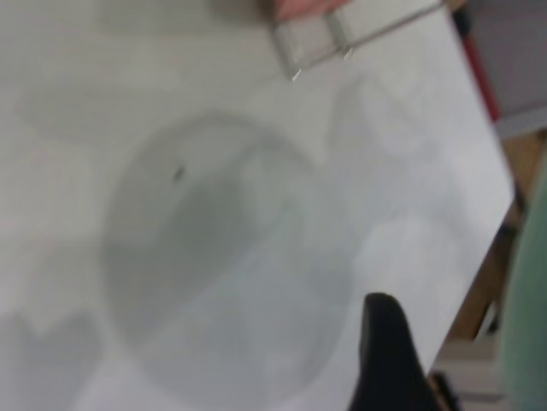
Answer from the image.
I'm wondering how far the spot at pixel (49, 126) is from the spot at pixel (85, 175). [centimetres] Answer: 2.7 centimetres
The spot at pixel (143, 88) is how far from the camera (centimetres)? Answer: 29.2 centimetres
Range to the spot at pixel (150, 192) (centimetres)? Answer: 28.5 centimetres
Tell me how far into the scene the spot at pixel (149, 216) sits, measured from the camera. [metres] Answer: 0.282 metres
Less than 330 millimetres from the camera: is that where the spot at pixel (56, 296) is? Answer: Yep
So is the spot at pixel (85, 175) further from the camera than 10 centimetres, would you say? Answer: Yep
